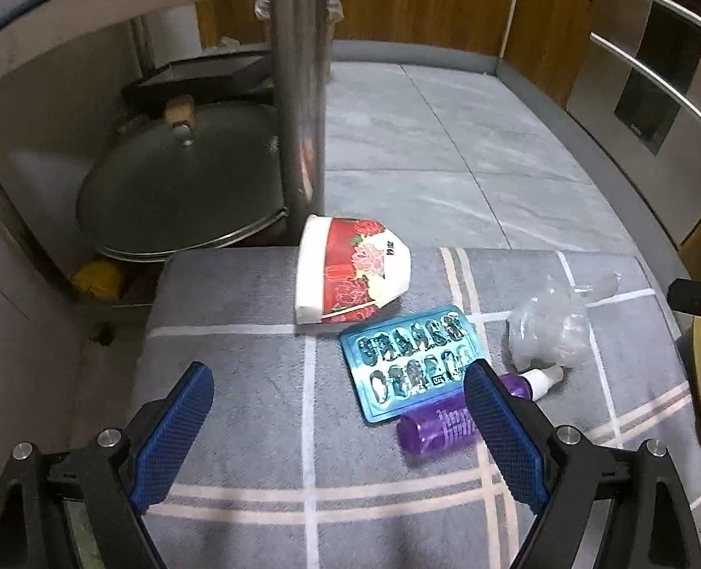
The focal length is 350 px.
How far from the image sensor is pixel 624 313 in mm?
272

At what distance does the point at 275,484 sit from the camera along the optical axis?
18.4cm

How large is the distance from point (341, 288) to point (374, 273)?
2.7 cm

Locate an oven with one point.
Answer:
(677, 76)

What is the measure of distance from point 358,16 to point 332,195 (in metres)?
0.87

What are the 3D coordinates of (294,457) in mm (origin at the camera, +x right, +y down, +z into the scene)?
(-34, 109, 196)

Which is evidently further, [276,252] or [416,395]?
[276,252]

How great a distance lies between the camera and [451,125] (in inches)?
35.40

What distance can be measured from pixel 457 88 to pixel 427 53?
0.23 metres

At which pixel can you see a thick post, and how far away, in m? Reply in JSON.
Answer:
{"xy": [298, 64], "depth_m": 0.189}

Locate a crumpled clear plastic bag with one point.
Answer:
(551, 328)

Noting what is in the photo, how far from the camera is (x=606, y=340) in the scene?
254 mm

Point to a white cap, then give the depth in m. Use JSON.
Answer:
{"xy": [550, 376], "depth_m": 0.215}

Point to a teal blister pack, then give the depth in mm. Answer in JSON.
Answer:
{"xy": [413, 359], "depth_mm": 233}

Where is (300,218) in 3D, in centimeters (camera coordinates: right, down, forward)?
(-4.4, -5.9, 30.3)

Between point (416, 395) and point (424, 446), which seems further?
point (416, 395)

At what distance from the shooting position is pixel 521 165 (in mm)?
814

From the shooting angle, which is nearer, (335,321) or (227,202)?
(335,321)

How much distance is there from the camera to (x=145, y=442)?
0.07 m

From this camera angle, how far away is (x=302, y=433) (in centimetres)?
20.5

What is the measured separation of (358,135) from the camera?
2.714 feet

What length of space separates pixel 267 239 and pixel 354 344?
5.74 inches

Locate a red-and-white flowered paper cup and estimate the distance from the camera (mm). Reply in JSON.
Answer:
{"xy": [349, 269], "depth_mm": 246}
